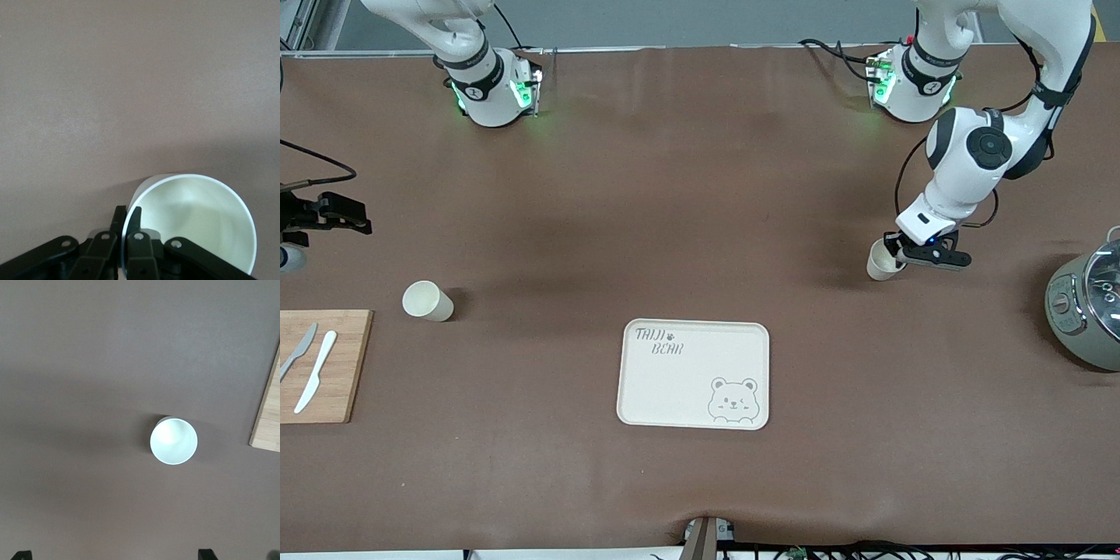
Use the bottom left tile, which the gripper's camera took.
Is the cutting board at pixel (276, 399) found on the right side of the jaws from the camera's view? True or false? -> true
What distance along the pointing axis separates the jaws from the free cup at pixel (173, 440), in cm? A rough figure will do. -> roughly 36 centimeters
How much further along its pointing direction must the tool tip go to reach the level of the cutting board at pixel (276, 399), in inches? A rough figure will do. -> roughly 13 inches
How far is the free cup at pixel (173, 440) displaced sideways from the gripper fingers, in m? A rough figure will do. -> right by 0.09 meters
